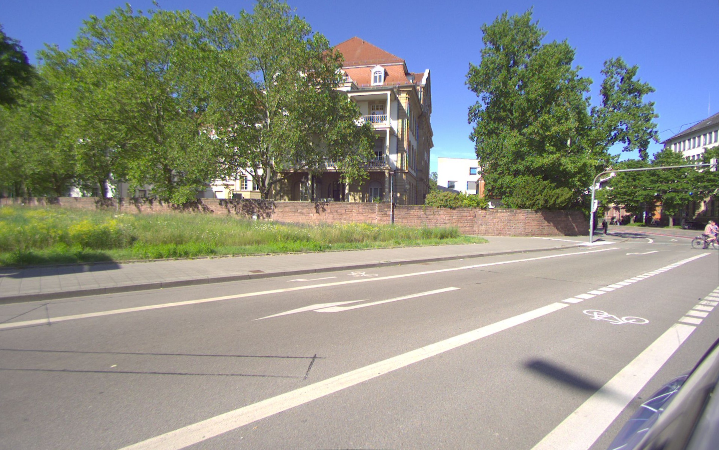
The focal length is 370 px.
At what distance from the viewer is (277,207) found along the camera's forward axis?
3221 centimetres

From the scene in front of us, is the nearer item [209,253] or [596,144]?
[209,253]

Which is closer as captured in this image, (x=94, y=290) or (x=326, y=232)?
(x=94, y=290)

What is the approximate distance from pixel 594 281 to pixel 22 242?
15.1 metres

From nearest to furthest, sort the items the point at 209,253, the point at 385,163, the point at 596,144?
the point at 209,253 → the point at 596,144 → the point at 385,163

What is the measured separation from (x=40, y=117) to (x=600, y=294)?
4366 centimetres

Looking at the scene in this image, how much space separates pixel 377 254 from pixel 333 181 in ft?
103

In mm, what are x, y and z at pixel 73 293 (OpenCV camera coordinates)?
(-5326, 1328, 7048)

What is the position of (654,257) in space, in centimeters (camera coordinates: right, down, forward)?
(1287, 152, 1598)

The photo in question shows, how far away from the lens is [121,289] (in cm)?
754

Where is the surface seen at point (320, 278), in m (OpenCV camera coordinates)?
(-0.88, 1.42, 9.56)

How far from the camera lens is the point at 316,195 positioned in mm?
43032

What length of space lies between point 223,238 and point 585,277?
11819 millimetres

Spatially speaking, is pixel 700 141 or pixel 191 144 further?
pixel 700 141

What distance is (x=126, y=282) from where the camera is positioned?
7803 mm

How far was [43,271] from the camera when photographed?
8474 millimetres

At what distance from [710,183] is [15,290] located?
265 feet

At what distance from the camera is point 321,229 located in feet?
59.1

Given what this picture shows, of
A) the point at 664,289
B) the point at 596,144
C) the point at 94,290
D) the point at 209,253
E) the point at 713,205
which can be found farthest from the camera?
the point at 713,205

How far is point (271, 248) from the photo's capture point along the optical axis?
1331 centimetres

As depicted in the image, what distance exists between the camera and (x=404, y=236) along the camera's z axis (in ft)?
65.6

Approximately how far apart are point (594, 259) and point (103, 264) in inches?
664

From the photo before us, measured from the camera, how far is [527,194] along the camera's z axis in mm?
31762
